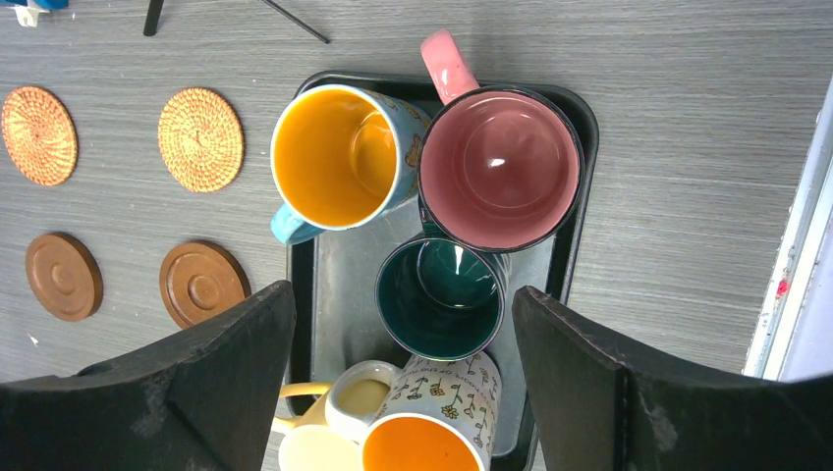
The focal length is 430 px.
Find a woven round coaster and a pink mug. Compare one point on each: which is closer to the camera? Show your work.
Woven round coaster: at (200, 132), depth ~ 40.3 cm
Pink mug: at (501, 162), depth ~ 32.7 cm
Comparison: 32.7 < 40.3
Closer: pink mug
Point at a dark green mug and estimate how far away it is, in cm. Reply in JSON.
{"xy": [441, 280], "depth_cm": 36.5}
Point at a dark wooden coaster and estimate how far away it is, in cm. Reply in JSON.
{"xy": [203, 284], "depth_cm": 44.3}
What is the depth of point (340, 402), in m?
0.326
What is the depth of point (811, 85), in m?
0.269
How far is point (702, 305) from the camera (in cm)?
31.6
